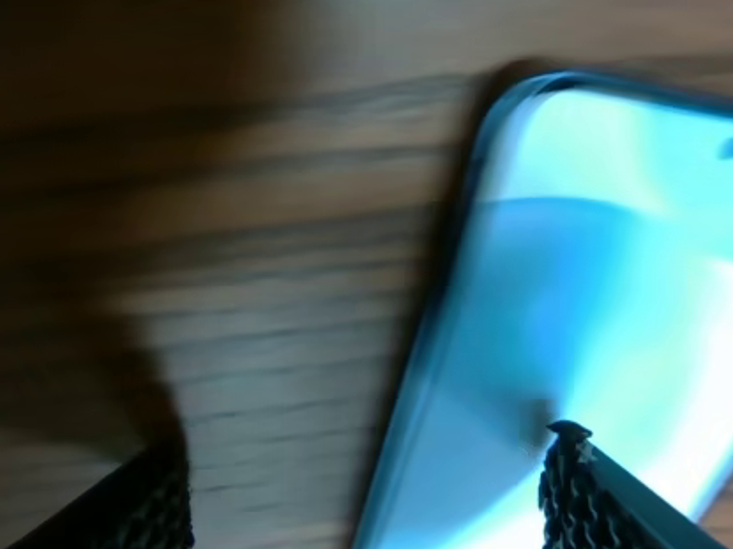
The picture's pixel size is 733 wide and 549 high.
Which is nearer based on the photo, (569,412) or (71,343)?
(71,343)

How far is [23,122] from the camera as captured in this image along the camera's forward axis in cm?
6.4

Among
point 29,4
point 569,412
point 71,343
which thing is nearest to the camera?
point 29,4

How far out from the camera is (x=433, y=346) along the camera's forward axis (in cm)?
9.1

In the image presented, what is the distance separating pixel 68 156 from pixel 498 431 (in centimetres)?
7.9

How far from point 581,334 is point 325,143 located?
0.051m

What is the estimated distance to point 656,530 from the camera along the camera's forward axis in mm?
67

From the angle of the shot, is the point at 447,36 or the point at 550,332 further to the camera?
the point at 550,332

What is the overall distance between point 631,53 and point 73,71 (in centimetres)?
7.0

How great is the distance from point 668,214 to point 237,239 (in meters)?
0.062

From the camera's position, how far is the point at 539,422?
101 mm

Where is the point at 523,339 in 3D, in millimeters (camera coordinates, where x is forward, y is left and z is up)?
(91, -25, -10)

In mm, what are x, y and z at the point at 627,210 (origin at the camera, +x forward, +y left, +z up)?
(82, -37, 9)

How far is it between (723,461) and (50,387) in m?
0.128

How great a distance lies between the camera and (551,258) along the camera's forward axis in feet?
0.275

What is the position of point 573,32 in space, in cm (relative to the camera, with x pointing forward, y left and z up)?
(7.4, -2.7, 3.1)

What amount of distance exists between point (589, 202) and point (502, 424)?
0.136 feet

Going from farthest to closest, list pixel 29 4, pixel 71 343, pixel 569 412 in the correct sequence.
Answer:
pixel 569 412 → pixel 71 343 → pixel 29 4

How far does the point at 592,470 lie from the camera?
8.1 centimetres

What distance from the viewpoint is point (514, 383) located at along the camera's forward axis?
95 mm

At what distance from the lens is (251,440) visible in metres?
0.098

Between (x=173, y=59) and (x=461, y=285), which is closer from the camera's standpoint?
(x=173, y=59)

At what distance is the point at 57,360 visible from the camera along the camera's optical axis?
8.1cm
